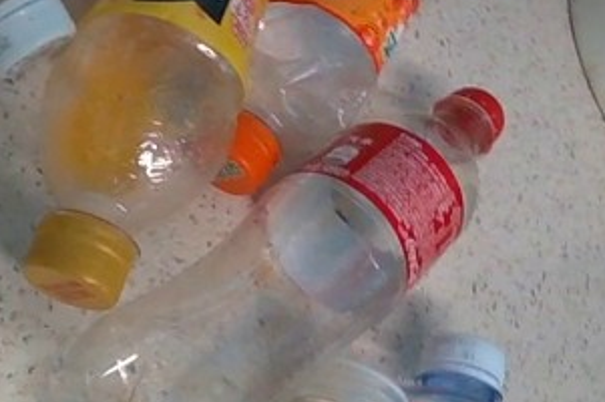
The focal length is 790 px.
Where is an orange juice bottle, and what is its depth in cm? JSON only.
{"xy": [145, 89], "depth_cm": 23.2}
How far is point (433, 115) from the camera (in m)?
0.356
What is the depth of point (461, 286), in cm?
37.5
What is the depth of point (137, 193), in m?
0.230
